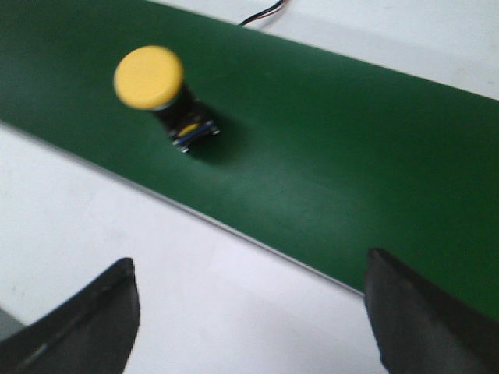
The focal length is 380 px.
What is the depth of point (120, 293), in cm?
10.0
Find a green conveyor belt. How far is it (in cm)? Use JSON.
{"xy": [341, 156], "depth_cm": 25.4}
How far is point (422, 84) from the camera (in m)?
0.258
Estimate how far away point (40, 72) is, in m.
0.317
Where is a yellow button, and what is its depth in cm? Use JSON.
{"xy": [150, 73], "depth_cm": 20.2}
